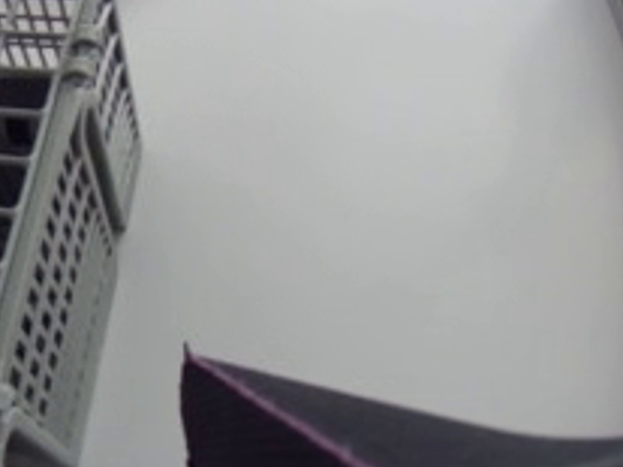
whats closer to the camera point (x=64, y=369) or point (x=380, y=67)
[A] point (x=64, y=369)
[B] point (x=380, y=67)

[A]

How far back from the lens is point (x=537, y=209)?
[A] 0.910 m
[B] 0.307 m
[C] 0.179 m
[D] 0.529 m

[B]

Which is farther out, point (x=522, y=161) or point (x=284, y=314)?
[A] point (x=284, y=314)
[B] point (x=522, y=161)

[B]

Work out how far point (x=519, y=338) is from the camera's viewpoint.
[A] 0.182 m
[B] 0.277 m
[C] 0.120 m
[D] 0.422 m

[B]

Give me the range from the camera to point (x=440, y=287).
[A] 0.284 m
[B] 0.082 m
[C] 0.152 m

[A]

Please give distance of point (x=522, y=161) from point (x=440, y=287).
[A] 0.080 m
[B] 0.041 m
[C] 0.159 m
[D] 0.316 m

[A]

